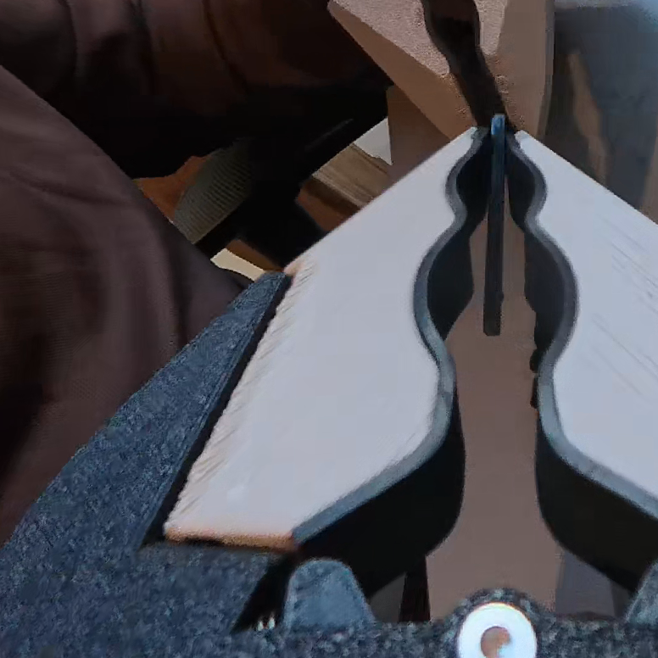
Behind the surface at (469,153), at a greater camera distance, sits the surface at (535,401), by 7.1 cm.
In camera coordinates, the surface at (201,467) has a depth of 7.8 cm.
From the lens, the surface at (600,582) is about 15.4 cm away.
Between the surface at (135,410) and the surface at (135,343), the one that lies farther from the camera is the surface at (135,343).
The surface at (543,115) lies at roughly 14.3 cm from the camera.
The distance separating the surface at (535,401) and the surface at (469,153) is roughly 9.3 cm.
